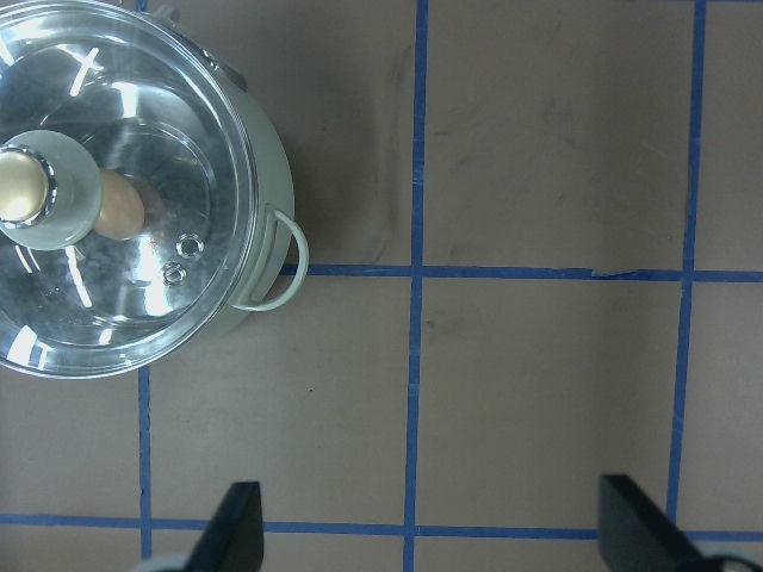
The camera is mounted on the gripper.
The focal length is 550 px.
1. How far would my fingertips travel in a straight line to get to the lid near x=93, y=74? Roughly is fine.
Something like 0.39 meters.
